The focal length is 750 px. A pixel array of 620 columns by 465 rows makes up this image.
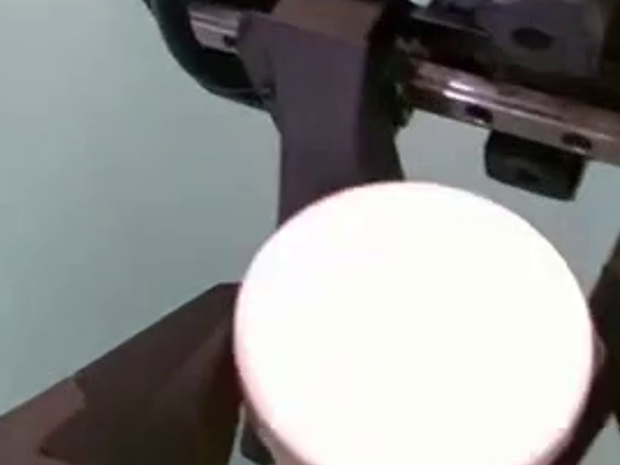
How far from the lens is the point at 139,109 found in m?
0.257

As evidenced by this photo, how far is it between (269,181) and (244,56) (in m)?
0.122

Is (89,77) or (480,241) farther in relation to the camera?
(89,77)

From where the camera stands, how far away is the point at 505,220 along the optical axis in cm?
9.7

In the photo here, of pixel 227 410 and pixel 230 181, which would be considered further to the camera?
pixel 230 181

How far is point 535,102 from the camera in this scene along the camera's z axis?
129mm

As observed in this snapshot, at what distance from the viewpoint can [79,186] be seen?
0.757ft

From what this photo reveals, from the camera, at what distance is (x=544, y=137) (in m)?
0.132

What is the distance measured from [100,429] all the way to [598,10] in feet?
0.304

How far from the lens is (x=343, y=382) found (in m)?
0.086

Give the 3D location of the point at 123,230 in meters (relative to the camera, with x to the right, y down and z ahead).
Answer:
(-0.055, -0.001, 0.224)

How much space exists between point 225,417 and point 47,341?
0.116 meters

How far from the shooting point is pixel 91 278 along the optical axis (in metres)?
0.211

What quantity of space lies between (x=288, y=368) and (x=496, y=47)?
0.070 m

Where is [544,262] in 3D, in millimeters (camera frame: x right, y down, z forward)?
(30, 4, 93)

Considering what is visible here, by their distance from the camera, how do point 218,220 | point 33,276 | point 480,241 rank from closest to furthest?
point 480,241, point 33,276, point 218,220

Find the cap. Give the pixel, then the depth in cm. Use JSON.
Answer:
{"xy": [412, 338], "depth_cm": 8.9}

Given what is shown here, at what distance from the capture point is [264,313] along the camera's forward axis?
9.1 cm
